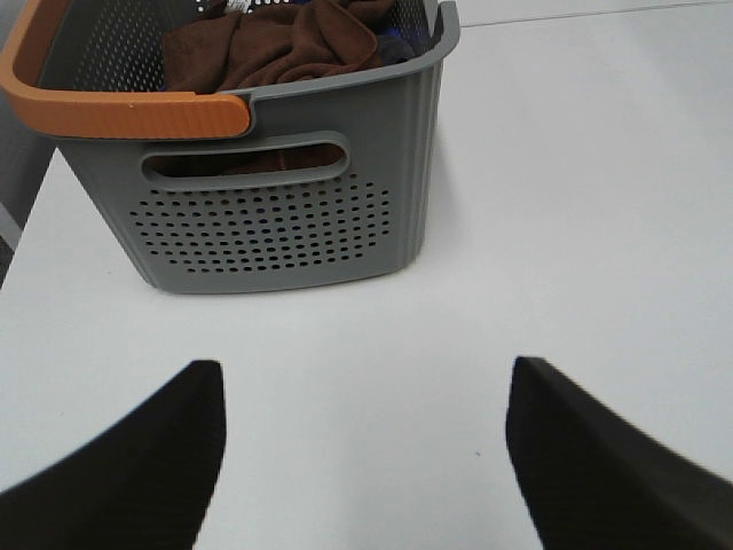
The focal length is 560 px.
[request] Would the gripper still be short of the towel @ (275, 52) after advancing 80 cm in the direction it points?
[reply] No
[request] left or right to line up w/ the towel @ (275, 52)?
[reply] Left
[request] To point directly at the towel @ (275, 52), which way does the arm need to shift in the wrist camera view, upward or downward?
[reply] Up
